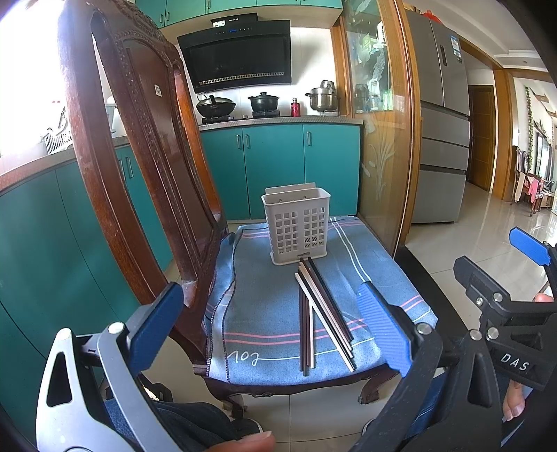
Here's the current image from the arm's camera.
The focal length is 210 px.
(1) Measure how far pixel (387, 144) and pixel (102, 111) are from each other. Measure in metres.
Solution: 1.274 m.
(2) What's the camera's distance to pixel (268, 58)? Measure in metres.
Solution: 1.378 m.
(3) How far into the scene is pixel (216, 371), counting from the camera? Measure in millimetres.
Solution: 248 mm.
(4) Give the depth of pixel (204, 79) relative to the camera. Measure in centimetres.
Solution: 151.8 cm.
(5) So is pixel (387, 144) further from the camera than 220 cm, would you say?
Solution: Nope.
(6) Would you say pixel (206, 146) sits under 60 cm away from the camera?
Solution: Nope.
